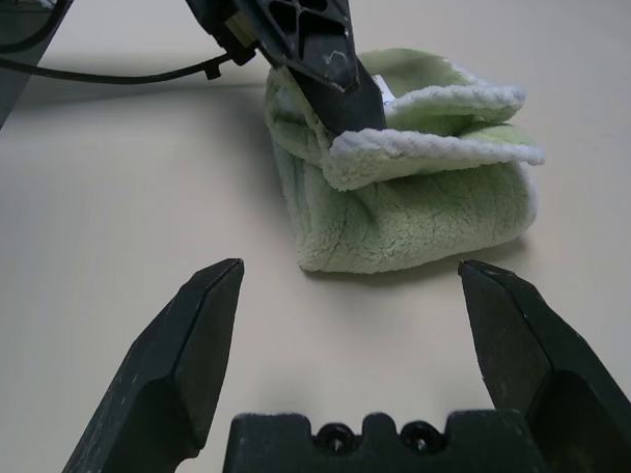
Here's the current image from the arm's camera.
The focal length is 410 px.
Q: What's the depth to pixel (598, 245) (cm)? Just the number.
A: 25.3
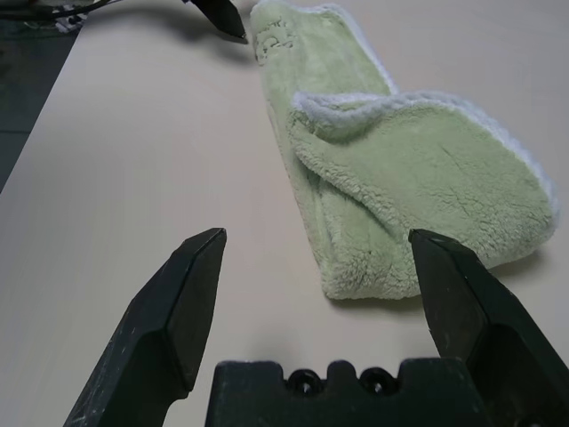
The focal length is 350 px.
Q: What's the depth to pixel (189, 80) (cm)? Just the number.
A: 29.5
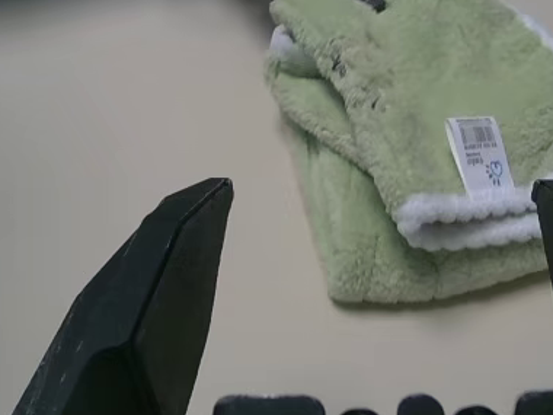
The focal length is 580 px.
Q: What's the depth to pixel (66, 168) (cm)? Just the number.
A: 27.3
